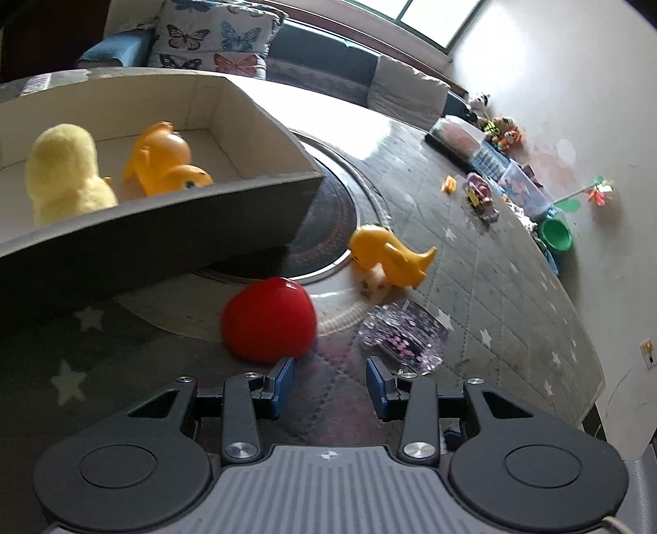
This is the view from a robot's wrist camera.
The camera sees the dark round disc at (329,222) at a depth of 0.29 metres.
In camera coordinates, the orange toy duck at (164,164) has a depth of 0.17 metres.
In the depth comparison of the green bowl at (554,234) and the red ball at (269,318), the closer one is the red ball.
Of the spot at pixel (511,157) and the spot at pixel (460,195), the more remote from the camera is the spot at pixel (511,157).
